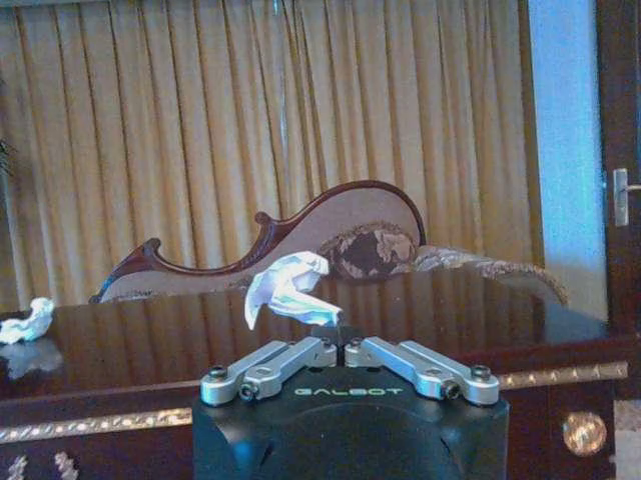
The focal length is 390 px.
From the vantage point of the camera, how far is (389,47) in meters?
2.451

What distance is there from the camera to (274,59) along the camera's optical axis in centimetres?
240.3

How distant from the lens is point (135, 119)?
2388 millimetres

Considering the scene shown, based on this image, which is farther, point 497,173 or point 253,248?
point 497,173

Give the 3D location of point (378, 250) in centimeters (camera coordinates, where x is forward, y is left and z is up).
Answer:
(169.9, -26.5, -3.4)

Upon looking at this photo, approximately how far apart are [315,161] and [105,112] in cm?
132.3

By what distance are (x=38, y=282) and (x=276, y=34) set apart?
7.020ft

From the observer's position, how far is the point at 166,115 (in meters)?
2.392

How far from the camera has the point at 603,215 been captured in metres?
1.672

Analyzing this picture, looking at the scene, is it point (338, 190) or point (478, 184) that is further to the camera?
point (478, 184)

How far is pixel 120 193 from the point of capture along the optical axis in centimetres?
241.9

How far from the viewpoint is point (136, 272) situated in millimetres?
1922

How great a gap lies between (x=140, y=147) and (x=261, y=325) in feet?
7.376

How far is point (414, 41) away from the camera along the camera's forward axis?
8.017 ft

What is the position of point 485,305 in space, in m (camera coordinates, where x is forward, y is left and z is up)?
(0.534, -0.230, -0.086)

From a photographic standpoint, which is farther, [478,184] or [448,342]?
[478,184]

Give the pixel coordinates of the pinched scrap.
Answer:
(285,288)

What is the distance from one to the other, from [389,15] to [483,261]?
1.880 metres
